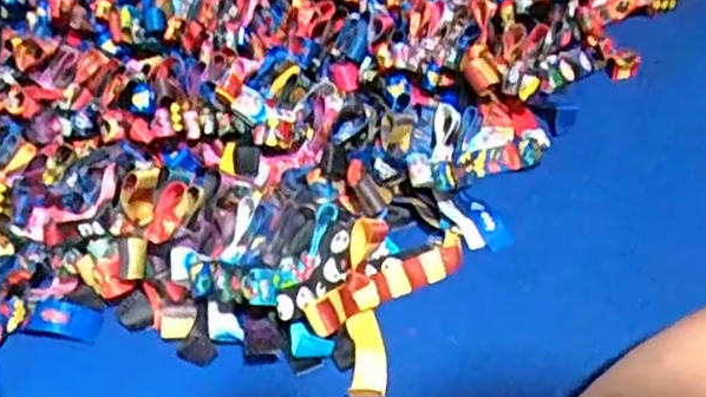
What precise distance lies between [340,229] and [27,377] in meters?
0.213

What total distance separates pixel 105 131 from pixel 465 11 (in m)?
0.325

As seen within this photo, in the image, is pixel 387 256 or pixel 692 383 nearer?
pixel 692 383

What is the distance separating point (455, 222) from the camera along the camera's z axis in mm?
526

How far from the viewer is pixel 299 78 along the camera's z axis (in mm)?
587

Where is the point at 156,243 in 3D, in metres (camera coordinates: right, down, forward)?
(-0.132, 0.031, 0.493)

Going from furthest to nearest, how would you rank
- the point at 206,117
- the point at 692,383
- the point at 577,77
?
1. the point at 577,77
2. the point at 206,117
3. the point at 692,383

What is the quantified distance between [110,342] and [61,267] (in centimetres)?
6.1

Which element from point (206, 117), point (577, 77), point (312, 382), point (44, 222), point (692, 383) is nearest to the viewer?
point (692, 383)

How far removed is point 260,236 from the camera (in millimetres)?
493

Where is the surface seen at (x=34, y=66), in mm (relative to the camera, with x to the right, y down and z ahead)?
(-270, -112, 624)

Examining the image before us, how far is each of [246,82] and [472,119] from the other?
183 millimetres

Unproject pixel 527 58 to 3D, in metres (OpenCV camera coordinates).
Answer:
(0.148, -0.119, 0.643)

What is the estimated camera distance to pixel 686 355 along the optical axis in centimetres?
38.0

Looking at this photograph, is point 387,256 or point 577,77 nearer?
point 387,256

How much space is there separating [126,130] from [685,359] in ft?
1.332

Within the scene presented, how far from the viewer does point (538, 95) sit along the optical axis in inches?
24.81

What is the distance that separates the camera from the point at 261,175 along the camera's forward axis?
1.779ft

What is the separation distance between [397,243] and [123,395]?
210 mm

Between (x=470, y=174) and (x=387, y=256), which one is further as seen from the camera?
(x=470, y=174)

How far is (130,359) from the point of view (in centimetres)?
45.5

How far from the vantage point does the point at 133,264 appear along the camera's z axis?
1.502 ft

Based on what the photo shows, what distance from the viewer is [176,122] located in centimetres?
56.5
